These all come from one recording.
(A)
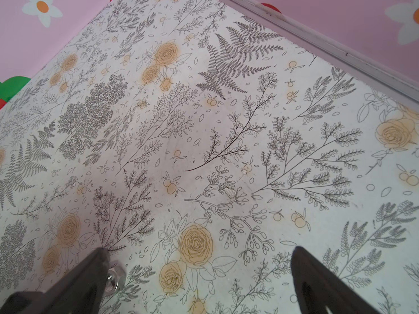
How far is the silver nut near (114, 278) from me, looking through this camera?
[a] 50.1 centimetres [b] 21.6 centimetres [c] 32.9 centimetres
b
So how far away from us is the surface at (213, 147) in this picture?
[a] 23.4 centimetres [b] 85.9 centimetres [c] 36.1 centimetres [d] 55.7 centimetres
a
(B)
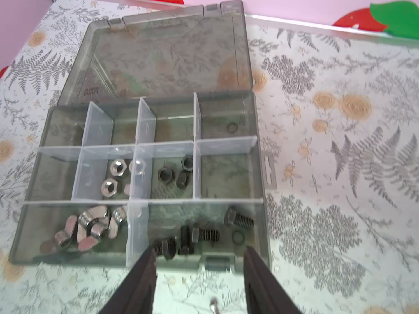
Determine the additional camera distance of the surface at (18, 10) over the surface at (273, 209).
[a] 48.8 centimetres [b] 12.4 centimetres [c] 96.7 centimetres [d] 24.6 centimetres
b
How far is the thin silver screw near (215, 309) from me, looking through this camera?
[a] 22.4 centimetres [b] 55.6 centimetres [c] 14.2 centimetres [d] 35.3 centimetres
a
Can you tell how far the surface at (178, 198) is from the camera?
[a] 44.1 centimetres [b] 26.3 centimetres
b
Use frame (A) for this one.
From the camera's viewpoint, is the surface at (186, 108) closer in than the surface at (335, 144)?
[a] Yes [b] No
b
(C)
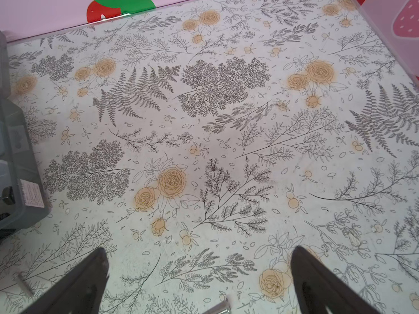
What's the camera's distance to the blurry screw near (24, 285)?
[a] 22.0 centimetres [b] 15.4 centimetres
a
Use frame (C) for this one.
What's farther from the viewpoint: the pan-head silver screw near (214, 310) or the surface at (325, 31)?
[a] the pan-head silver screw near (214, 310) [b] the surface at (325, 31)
b
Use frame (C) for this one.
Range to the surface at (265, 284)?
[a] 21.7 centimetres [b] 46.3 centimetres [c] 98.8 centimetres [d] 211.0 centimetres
a
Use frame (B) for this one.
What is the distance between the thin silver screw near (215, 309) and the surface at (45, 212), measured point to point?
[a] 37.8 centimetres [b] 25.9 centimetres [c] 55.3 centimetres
b
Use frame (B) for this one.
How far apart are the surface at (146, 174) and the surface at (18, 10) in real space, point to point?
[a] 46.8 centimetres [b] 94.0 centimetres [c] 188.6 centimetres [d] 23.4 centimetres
a
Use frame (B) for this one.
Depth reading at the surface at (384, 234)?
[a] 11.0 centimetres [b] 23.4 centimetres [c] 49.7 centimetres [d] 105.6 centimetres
b
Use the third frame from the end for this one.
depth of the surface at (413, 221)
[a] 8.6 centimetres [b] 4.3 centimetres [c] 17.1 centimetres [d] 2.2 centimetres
c
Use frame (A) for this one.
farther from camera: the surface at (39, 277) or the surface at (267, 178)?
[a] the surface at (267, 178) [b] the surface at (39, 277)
b
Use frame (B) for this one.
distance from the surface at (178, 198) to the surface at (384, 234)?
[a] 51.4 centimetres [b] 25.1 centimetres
b
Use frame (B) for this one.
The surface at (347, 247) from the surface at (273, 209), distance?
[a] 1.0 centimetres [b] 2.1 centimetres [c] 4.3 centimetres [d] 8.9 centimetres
d
